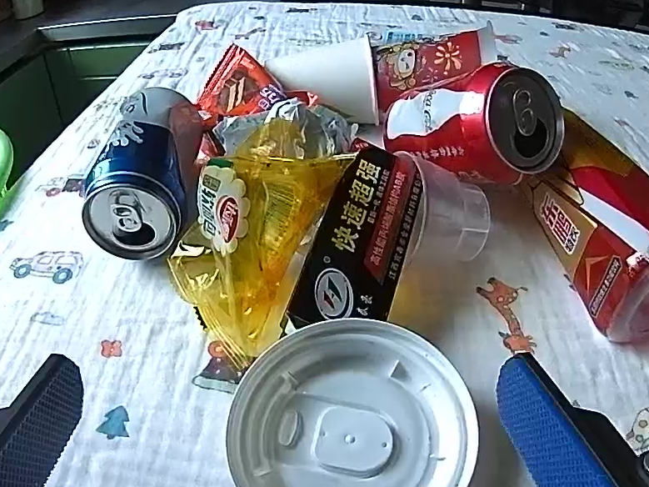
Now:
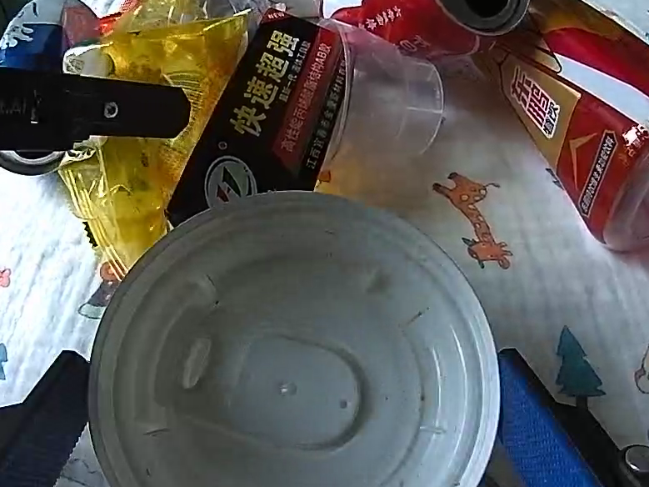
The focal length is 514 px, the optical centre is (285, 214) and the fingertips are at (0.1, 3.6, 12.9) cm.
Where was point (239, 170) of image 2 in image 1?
[340, 280]
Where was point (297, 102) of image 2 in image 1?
[381, 223]
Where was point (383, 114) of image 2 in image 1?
[443, 232]
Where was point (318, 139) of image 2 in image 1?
[397, 255]
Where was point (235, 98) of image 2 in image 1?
[334, 220]
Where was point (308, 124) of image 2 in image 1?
[390, 242]
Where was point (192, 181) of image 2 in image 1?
[305, 288]
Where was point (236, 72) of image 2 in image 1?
[333, 197]
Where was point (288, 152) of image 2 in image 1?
[375, 265]
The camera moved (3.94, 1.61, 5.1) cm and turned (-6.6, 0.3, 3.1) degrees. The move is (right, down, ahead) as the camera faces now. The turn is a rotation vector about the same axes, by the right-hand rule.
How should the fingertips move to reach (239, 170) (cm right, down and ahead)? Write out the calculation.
Same point in image 1: (340, 280)
Lens distortion: small
Without the rotation = (340, 280) rotated by (6.6, -0.3, -3.1) degrees = (339, 217)
Parallax in x = 339 − 239 = 100 px
Pixels from centre = 339 − 285 = 54 px
Depth = (focal length × move right − pixels from centre × move ahead) / parallax = (514 × 3.94 − 54 × 5.1) / 100 = (2025.16 − 275.4) / 100 = 1749.76 / 100 = 17.5 cm
Right of the camera = (x − centre x) × depth / focal length = (239 − 285) × 17.5 / 514 = -1.6 cm
Down from the camera = (y − centre y) × depth / focal length = (170 − 214) × 17.5 / 514 = -1.5 cm
From the fingertips = (right, down, depth) − fingertips = (-1.6, -1.5, 17.5) − (0.1, 3.6, 12.9) = (-1.7, -5.1, 4.6) cm
Between the fingers? no
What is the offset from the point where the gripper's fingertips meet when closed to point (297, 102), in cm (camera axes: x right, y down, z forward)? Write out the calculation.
Same point in image 1: (381, 223)
Lens distortion: small
Without the rotation = (381, 223) rotated by (6.6, -0.3, -3.1) degrees = (377, 159)
Parallax in x = 377 − 297 = 80 px
Pixels from centre = 377 − 285 = 92 px
Depth = (focal length × move right − pixels from centre × move ahead) / parallax = (514 × 3.94 − 92 × 5.1) / 80 = (2025.16 − 469.2) / 80 = 1555.96 / 80 = 19.4 cm
Right of the camera = (x − centre x) × depth / focal length = (297 − 285) × 19.4 / 514 = 0.5 cm
Down from the camera = (y − centre y) × depth / focal length = (102 − 214) × 19.4 / 514 = -4.2 cm
From the fingertips = (right, down, depth) − fingertips = (0.5, -4.2, 19.4) − (0.1, 3.6, 12.9) = (0.4, -7.8, 6.5) cm
Between the fingers? no
